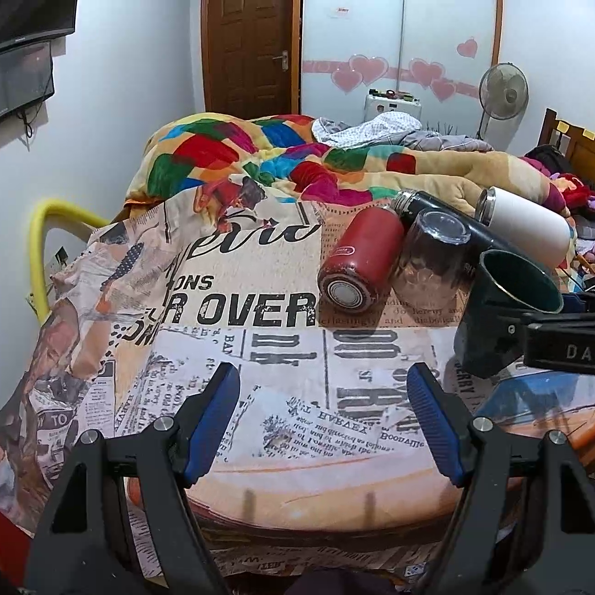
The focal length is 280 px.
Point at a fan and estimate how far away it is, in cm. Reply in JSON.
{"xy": [502, 89], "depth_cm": 111.3}
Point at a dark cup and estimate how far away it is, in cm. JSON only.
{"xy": [482, 356], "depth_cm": 17.5}
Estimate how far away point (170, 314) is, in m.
0.268
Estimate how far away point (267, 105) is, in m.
2.155
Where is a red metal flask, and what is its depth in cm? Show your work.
Pixel: (354, 273)
Endpoints: (338, 241), (389, 274)
Span in pixels = sqrt((389 - 338)**2 + (274 - 241)**2) = 61 px
True span ~ 5.4 cm
Depth = focal length * true span / span in pixels = 280 * 5.4 / 61 = 24.8 cm
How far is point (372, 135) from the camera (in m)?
0.836
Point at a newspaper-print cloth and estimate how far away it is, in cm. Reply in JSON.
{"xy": [324, 473], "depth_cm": 17.2}
